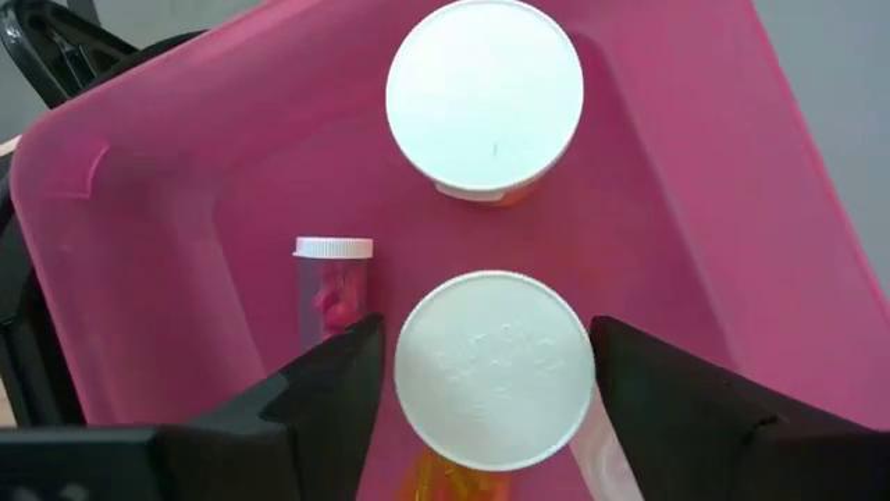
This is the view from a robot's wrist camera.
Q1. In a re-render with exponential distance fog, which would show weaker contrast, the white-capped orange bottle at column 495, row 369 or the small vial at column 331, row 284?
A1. The small vial

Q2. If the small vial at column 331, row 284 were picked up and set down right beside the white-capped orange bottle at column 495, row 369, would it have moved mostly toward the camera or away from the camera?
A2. Toward the camera

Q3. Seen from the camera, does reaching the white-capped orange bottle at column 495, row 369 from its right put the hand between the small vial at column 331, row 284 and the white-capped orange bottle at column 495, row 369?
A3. No

